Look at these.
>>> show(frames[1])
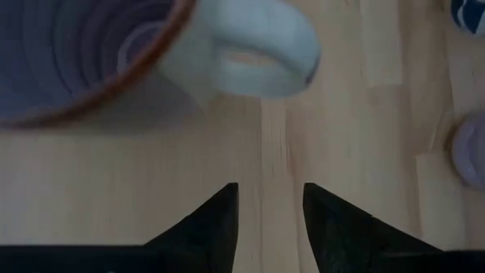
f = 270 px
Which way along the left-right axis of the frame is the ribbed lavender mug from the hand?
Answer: Right
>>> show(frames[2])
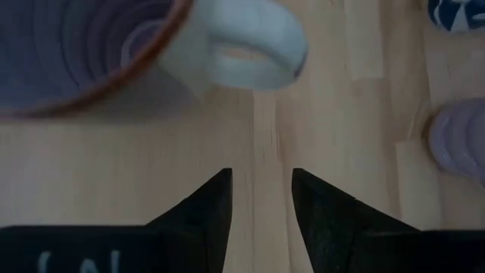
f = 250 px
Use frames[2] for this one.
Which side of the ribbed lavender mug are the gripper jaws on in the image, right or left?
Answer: Left
